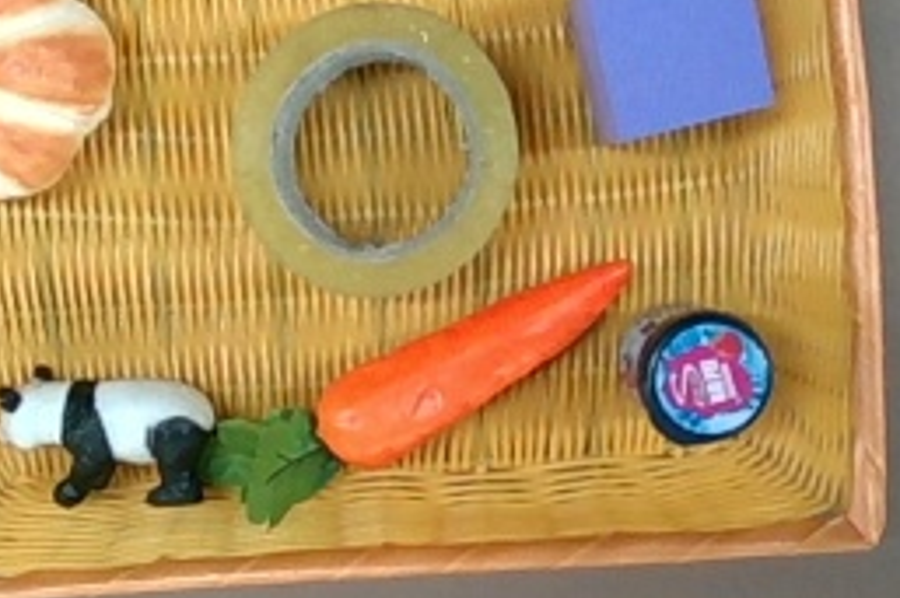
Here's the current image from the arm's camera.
1. If you stood where the camera is, facing the same way, which way, left or right, would you turn your head to look straight at the croissant?
[A] right
[B] left
[B] left
2. If the photo were rotated a quarter turn counterclockwise, would the croissant end up nearer the top or bottom?
[A] bottom
[B] top
[A] bottom
